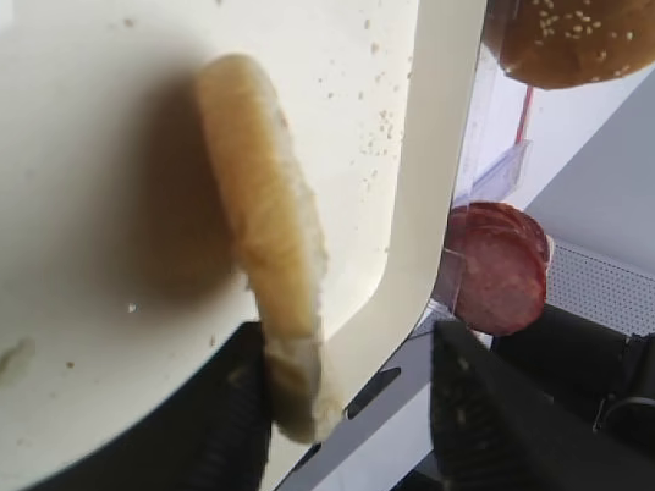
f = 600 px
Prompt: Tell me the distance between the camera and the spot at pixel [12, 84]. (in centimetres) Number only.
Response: 10.9

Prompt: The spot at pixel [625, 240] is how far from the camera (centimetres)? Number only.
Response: 163.5

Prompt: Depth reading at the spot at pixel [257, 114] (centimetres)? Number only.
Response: 12.2

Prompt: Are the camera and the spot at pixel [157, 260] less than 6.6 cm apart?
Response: no

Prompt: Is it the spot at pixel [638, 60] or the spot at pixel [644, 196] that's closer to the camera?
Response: spot at pixel [638, 60]

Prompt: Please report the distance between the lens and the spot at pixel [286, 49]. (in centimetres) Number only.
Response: 16.9

